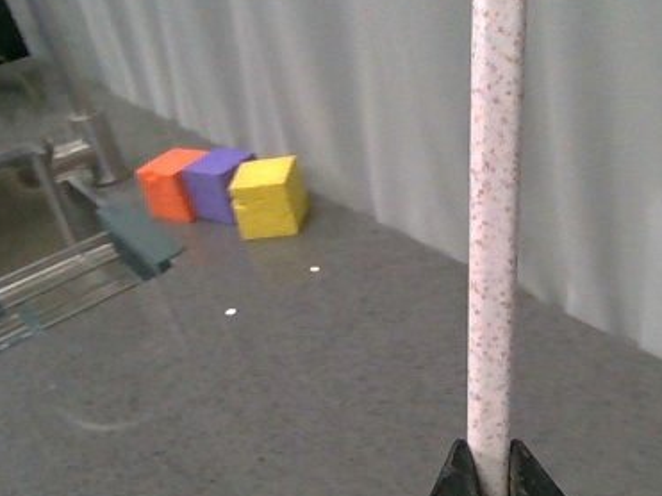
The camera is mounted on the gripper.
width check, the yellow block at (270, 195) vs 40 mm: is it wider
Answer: Yep
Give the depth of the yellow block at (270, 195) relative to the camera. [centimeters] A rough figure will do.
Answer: 72 cm
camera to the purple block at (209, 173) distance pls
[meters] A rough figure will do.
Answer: 0.76 m
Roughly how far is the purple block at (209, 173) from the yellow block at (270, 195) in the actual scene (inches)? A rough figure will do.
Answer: 4 in
